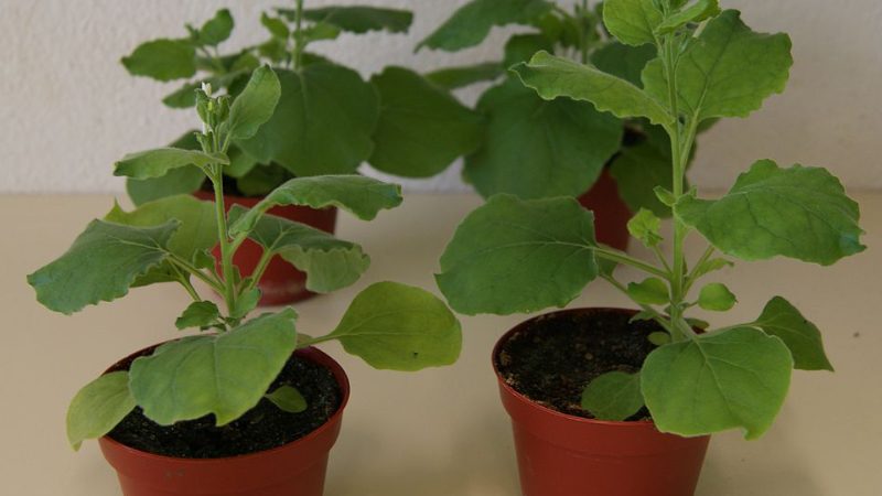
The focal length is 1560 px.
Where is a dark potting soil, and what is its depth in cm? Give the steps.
Pixel: (243, 429)
Edge pixels: (113, 438), (340, 396)
Size in the image = sqrt((340 - 113)^2 + (438 - 396)^2) = 231 px
Physical size ≈ 8.5 cm
Depth = focal length * physical size / size in the image = 1560 * 8.5 / 231 = 57.4 cm
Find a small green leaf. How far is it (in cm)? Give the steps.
Pixel: (780, 215)
Edge pixels: (674, 208), (859, 217)
Size in the image = sqrt((859 - 674)^2 + (217 - 208)^2) = 185 px
Physical size ≈ 6.2 cm
Depth = focal length * physical size / size in the image = 1560 * 6.2 / 185 = 52.3 cm
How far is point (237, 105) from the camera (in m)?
0.55
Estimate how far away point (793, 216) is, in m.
0.52
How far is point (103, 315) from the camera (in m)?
0.77
